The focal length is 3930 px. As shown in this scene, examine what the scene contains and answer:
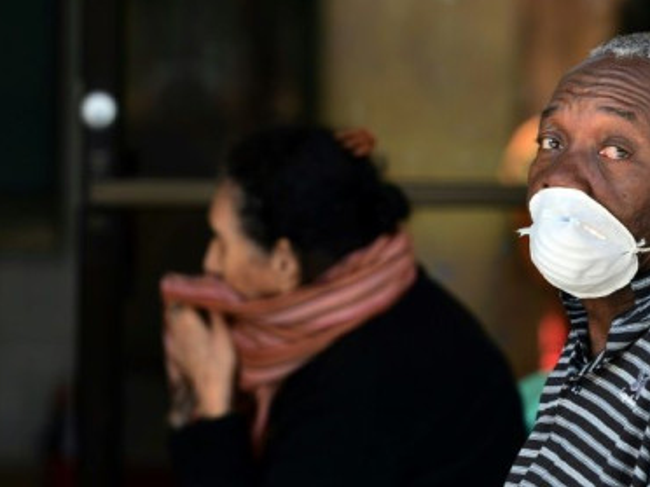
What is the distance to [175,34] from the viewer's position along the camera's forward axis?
7.03 m

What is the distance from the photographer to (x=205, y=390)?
537 centimetres

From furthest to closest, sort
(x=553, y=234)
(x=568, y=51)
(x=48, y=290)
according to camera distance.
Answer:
(x=48, y=290) > (x=568, y=51) > (x=553, y=234)

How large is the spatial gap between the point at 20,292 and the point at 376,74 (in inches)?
119

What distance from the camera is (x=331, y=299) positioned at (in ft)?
17.1

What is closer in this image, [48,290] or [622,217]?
[622,217]

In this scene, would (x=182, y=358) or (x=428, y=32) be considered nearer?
(x=182, y=358)

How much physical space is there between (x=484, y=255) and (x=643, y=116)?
358cm

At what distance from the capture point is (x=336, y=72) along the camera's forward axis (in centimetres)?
765

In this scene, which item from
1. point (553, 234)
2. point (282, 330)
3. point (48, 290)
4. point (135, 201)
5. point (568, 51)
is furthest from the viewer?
point (48, 290)

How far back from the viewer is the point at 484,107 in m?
7.61

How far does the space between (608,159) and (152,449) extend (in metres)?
3.35

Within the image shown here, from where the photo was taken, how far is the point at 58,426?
32.0ft

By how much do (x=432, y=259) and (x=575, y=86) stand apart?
11.2 ft

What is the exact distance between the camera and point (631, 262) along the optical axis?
11.7 feet

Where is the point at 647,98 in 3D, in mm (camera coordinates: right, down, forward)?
(296, -133, 3599)

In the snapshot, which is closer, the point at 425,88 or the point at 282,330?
the point at 282,330

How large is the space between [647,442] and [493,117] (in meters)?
4.14

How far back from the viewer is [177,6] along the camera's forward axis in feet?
23.2

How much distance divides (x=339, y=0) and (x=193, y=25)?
523 mm

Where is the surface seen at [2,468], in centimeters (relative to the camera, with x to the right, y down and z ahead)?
(-86, 60, 1048)

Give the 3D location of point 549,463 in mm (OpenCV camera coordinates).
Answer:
(208, 204, 3639)

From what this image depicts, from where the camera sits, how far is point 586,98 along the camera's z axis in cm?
363
